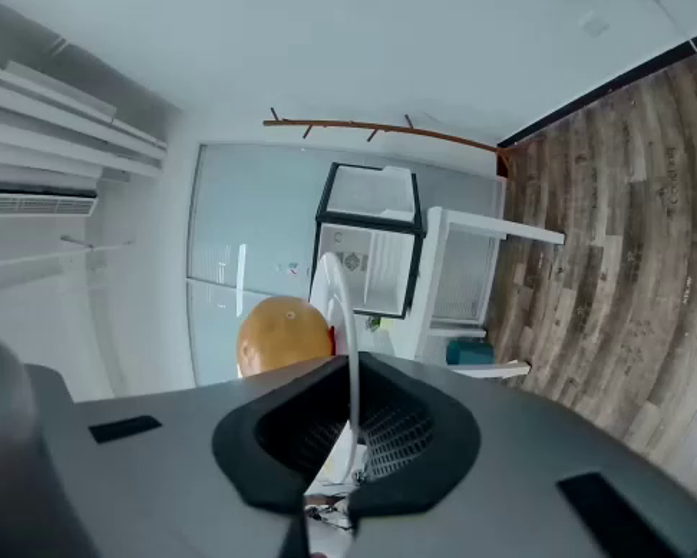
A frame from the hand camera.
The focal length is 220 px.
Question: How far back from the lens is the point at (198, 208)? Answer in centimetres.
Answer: It's 138.7 centimetres away.

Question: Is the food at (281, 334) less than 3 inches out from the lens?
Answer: No

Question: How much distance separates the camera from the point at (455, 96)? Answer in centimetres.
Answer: Roughly 83.4 centimetres.

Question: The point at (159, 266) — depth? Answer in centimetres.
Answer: Somewhere near 148.2 centimetres.

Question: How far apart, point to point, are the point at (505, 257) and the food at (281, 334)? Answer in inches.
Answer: That's roughly 63.7 inches.

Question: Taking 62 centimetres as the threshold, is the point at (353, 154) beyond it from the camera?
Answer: Yes

